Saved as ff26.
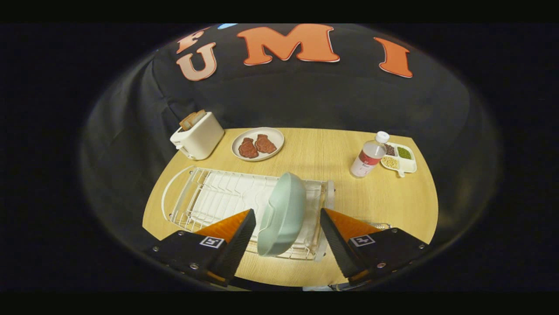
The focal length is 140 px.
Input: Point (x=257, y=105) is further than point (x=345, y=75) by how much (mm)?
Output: 186 mm
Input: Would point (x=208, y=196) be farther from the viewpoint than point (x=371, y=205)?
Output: Yes
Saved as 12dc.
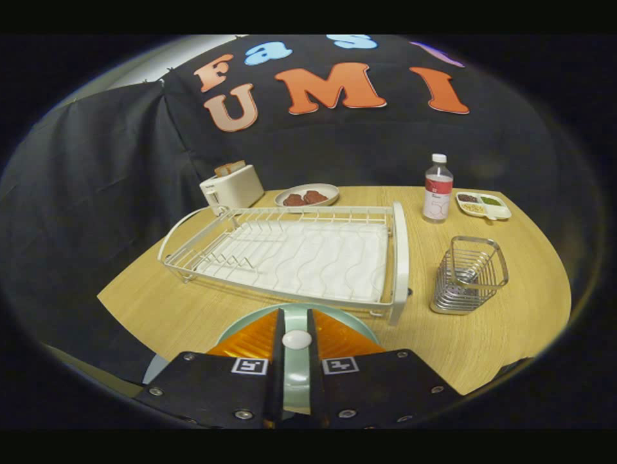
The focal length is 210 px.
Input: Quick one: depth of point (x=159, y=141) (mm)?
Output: 778 mm
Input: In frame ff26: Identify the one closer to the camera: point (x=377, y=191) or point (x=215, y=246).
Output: Point (x=215, y=246)
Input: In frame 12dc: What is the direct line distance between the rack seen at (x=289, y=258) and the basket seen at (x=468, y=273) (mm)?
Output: 326 mm
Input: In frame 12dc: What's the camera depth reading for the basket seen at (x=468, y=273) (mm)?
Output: 259 mm
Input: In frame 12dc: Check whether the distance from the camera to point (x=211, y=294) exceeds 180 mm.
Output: Yes
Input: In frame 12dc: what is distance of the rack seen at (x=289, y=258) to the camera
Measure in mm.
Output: 398 mm
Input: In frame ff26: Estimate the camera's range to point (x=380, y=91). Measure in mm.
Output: 375 mm
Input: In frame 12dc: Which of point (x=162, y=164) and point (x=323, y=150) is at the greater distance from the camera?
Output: Point (x=162, y=164)
